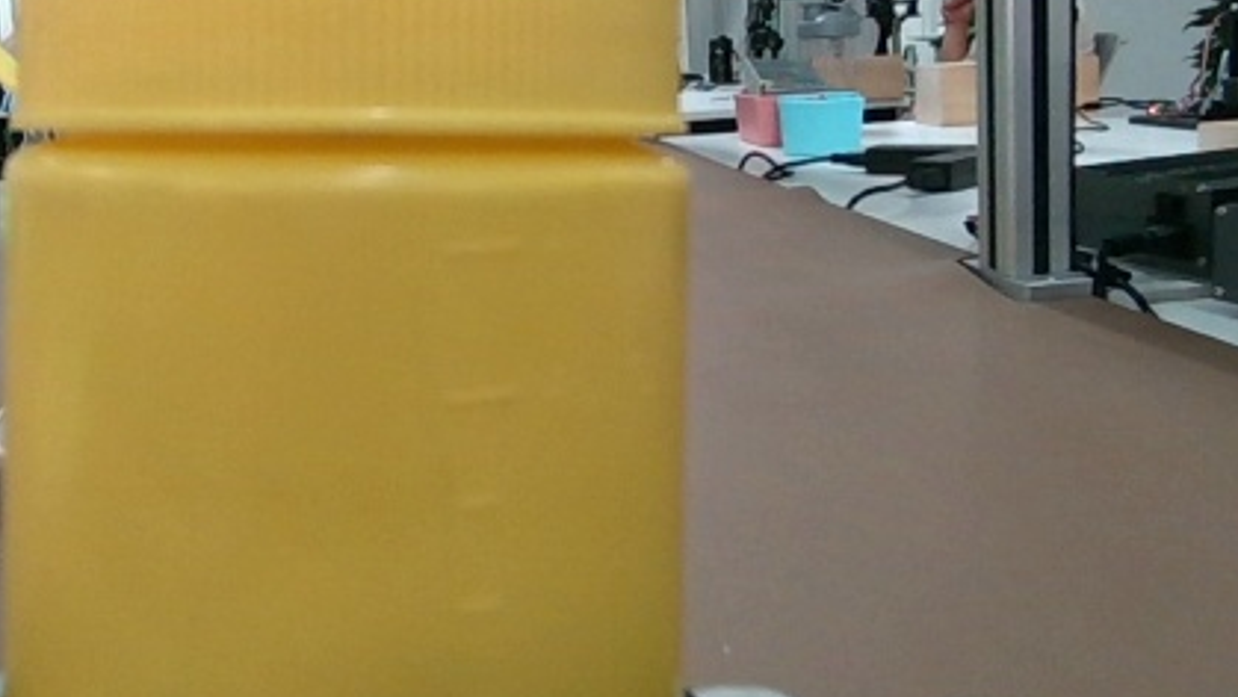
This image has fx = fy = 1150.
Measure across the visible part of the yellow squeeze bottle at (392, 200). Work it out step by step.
True size ≈ 5.4 cm
Edges: (7, 200), (686, 200)
Apparent size = 686 - 7 = 679 px
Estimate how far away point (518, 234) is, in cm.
8.2
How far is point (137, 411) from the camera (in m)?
0.082
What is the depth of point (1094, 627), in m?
0.299
